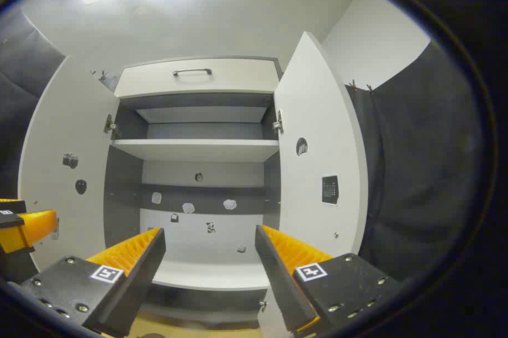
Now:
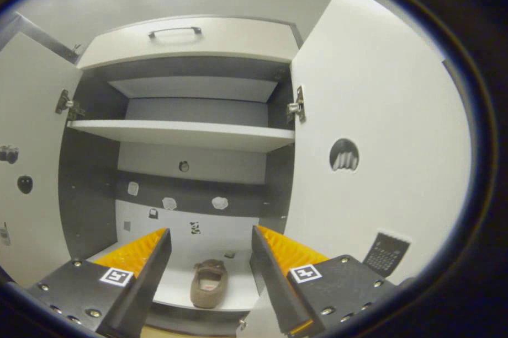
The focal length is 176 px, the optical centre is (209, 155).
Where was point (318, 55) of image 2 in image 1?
[289, 91]
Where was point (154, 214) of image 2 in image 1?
[175, 218]
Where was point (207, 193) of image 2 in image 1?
[219, 197]
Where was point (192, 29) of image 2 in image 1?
[205, 71]
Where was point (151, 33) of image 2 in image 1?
[175, 73]
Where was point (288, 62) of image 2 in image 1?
[272, 93]
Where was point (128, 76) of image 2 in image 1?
[153, 106]
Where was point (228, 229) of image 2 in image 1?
[238, 226]
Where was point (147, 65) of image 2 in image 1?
[172, 98]
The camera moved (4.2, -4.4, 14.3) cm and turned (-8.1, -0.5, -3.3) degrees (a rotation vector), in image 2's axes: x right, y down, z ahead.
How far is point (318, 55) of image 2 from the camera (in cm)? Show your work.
In image 1: (289, 91)
Lens distortion: too large to triangulate
Depth by eye: about 16.3 cm
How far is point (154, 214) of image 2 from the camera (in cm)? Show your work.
In image 1: (175, 218)
Lens distortion: too large to triangulate
Depth by eye: about 53.9 cm
